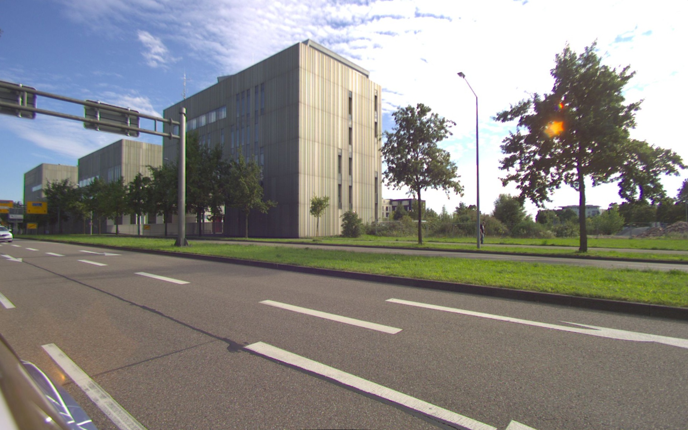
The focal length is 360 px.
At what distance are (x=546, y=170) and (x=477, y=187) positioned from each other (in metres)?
3.90

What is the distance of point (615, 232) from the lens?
256 feet

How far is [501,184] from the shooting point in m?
22.2

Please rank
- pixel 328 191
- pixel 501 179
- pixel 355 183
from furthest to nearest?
1. pixel 355 183
2. pixel 328 191
3. pixel 501 179

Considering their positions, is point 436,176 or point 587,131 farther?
point 436,176

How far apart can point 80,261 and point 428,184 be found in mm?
19689

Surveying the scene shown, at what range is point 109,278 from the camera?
31.4 feet

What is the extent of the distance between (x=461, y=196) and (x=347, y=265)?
644 inches

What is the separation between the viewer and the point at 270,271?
10.7m

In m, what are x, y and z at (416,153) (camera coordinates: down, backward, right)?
(-4.02, -24.76, 5.40)

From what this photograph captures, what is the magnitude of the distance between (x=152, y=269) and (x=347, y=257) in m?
6.44

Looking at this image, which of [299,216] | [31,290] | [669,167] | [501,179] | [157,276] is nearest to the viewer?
[31,290]

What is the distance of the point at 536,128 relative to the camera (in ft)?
63.1

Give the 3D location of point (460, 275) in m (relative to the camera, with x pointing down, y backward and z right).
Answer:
(1.33, -7.85, 2.69)

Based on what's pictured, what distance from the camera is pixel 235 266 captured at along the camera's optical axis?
1182 cm

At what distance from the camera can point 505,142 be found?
21.5 m

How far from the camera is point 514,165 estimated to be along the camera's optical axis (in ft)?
70.1

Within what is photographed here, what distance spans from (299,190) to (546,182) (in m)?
27.8

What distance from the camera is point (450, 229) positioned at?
164 feet

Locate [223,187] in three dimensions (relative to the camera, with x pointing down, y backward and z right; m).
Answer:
(-3.30, -45.45, -14.65)

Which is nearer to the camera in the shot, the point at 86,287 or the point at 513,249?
the point at 86,287

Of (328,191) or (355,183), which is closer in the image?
(328,191)

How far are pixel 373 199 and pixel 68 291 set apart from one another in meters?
48.6
